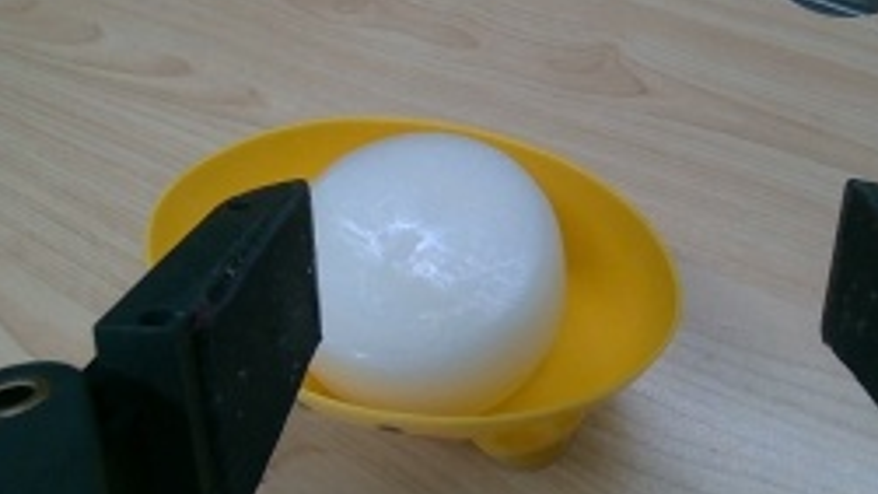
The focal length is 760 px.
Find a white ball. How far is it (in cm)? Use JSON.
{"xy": [442, 271], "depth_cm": 16.1}
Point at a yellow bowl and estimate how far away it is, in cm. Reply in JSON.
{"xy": [620, 313], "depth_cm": 17.6}
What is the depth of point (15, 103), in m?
0.292
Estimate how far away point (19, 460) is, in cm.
5.6
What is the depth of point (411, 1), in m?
0.310
